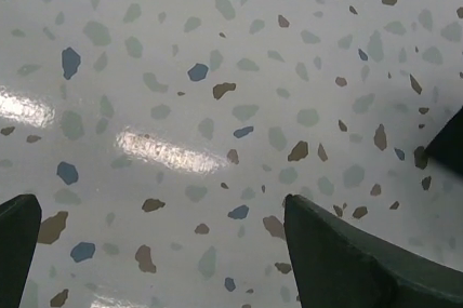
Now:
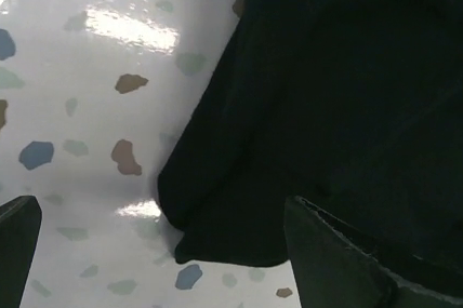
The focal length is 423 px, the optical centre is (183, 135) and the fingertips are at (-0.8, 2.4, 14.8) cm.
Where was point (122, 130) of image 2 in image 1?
[143, 238]
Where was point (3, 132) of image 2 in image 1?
[62, 234]
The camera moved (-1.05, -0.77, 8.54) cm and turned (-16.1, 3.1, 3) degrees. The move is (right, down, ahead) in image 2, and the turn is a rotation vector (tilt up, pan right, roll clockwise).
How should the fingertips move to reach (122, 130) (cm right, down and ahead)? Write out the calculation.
Match in image 1: (143, 238)
Lens distortion: small
Corrected for the turn = (143, 238) rotated by (16.1, -3.1, -3) degrees = (123, 120)
Disparity in y = 120 - 130 = -10 px
Pixels from centre = 120 - 135 = -15 px
Depth = (focal length × move down - pixels from centre × move ahead) / disparity = (423 × (-0.77) - (-15) × 8.54) / (-10) = (-325.71 - (-128.1)) / (-10) = -197.61 / (-10) = 19.8 cm
Right of the camera = (x - centre x) × depth / focal length = (122 - 183) × 19.8 / 423 = -2.9 cm
Down from the camera = (y - centre y) × depth / focal length = (130 - 135) × 19.8 / 423 = -0.2 cm
From the fingertips = (right, down, depth) - fingertips = (-2.9, -0.2, 19.8) - (-0.8, 2.4, 14.8) = (-2.1, -2.6, 5.0) cm
Would closing now pinch that exact spot? no
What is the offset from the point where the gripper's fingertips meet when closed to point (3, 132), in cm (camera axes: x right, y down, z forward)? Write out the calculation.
Match in image 1: (62, 234)
Lens distortion: small
Corrected for the turn = (62, 234) rotated by (16.1, -3.1, -3) degrees = (43, 121)
Disparity in x = 43 - 3 = 40 px
Pixels from centre = 43 - 183 = -140 px
Depth = (focal length × move right - pixels from centre × move ahead) / disparity = (423 × (-1.05) - (-140) × 8.54) / 40 = (-444.15 - (-1195.6)) / 40 = 751.45 / 40 = 18.8 cm
Right of the camera = (x - centre x) × depth / focal length = (3 - 183) × 18.8 / 423 = -8.0 cm
Down from the camera = (y - centre y) × depth / focal length = (132 - 135) × 18.8 / 423 = -0.1 cm
From the fingertips = (right, down, depth) - fingertips = (-8.0, -0.1, 18.8) - (-0.8, 2.4, 14.8) = (-7.2, -2.5, 4.0) cm
Would closing now pinch that exact spot? no
